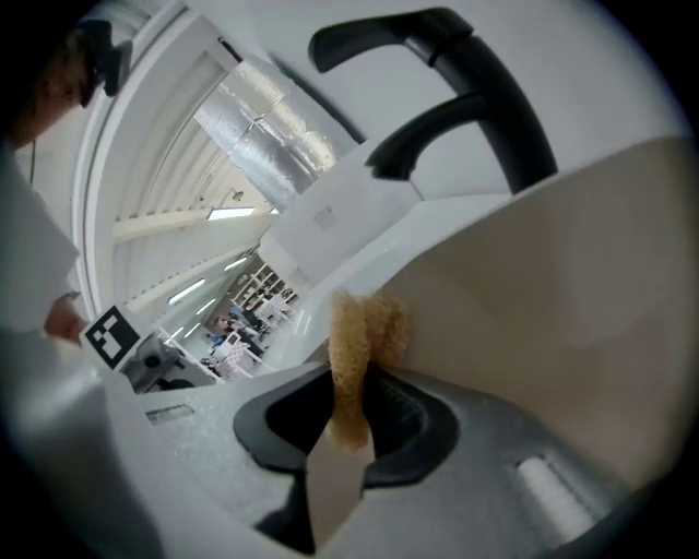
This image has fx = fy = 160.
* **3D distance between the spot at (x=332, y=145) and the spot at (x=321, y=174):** 101 mm
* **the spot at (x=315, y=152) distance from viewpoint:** 450 mm
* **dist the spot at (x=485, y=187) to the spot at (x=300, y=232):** 457 mm
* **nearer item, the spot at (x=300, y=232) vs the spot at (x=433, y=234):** the spot at (x=433, y=234)
